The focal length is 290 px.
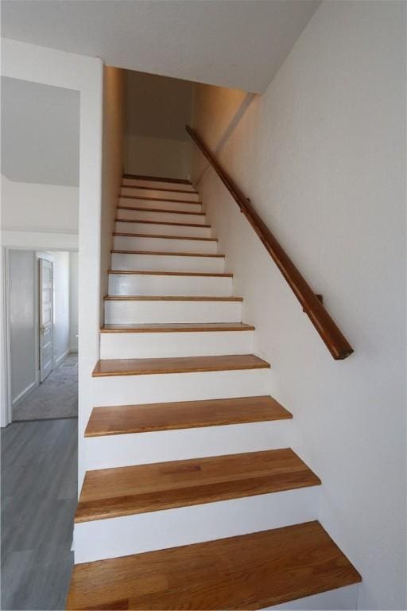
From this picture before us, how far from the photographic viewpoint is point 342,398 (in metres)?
1.08

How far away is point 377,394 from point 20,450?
9.90ft

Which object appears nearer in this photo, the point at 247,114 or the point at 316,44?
the point at 316,44

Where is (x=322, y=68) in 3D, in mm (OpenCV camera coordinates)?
(511, -1017, 1238)

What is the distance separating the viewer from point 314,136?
1.28m

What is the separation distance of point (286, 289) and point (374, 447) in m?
0.80

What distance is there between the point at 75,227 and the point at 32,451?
217 cm

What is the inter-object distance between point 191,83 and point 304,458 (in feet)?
17.2

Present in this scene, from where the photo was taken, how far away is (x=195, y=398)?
5.12 feet

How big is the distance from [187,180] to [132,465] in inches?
174

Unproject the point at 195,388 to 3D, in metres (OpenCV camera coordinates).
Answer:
(-0.04, 0.45, 1.56)

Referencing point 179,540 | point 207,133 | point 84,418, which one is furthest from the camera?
point 207,133

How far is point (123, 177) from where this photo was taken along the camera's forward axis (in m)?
3.70

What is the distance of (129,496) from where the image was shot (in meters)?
1.10

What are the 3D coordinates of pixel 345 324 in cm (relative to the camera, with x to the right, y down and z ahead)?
(52, 7, 107)

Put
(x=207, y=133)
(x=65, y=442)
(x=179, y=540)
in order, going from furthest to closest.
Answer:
1. (x=207, y=133)
2. (x=65, y=442)
3. (x=179, y=540)

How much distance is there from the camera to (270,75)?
65.7 inches

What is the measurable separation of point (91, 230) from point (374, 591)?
190 cm

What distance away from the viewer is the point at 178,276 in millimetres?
2252

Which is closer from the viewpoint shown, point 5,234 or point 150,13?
point 150,13

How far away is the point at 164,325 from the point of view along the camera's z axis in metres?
1.96

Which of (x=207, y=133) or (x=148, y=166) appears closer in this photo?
(x=207, y=133)

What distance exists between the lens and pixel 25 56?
4.68 feet
